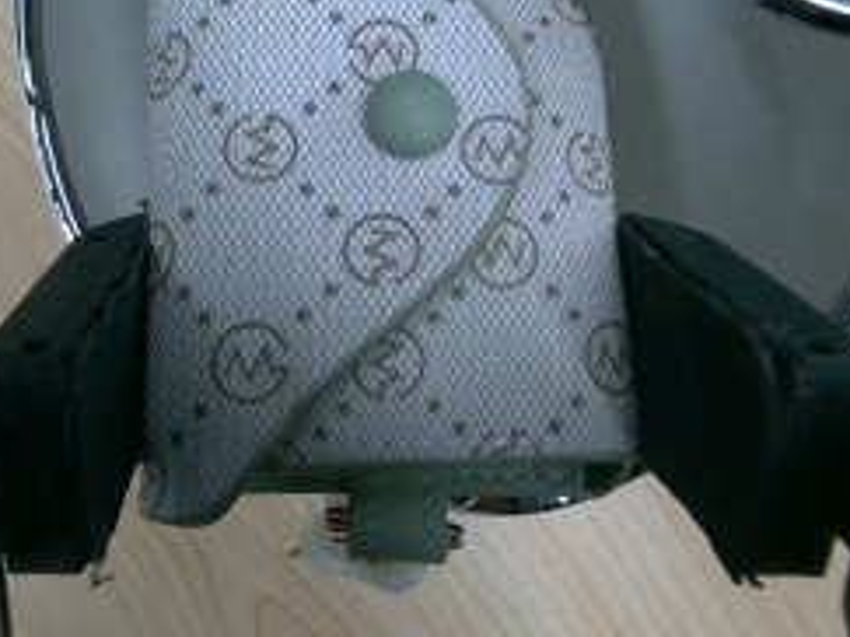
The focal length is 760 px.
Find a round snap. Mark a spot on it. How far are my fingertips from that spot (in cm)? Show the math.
Where the fingertips would meet: at (384, 260), depth ≈ 11.2 cm
Round snap: at (411, 117), depth ≈ 8.5 cm
Forward = object depth - fingertip depth = 8.5 - 11.2 = -2.7 cm
Right of the fingertips ≈ 0.1 cm
Down from the fingertips ≈ -1.8 cm
Distance = √(forward² + right² + down²) = √((-2.7)² + 0.1² + (-1.8)²) = 3.2 cm
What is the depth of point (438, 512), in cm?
8.3
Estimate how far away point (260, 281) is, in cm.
8.3
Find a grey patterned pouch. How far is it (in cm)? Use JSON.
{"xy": [285, 43], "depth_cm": 8.8}
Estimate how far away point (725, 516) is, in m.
0.073
